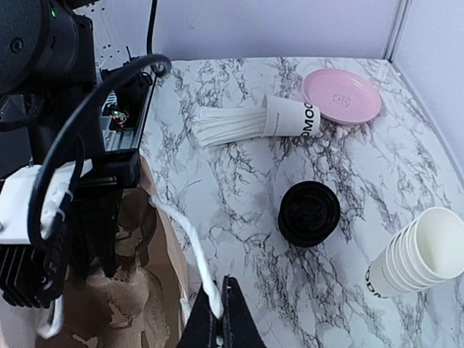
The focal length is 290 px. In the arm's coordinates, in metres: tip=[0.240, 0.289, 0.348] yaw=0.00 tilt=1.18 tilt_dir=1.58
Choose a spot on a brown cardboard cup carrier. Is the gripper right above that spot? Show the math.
Brown cardboard cup carrier: pixel (130, 310)
Where the gripper would land: (226, 339)
Offset right in the picture ≈ -0.079 m
Offset up in the picture ≈ 0.012 m
Picture right, in the arm's axes = (cos(yaw), sin(yaw)) = (cos(0.00), sin(0.00)) = (1.000, 0.000)
Picture up, in the arm's axes = (-sin(yaw), cos(yaw)) = (0.000, 1.000)
Move = offset right * picture right + offset up * picture up = -0.079 * (1.000, 0.000) + 0.012 * (0.000, 1.000) = (-0.079, 0.012) m
New position = tip + move = (0.240, 0.289) + (-0.079, 0.012) = (0.161, 0.301) m
Distance to move = sqrt((-0.079)^2 + 0.012^2) = 0.080 m
Lined up (within 0.02 m)? 0.080 >= 0.02, so no
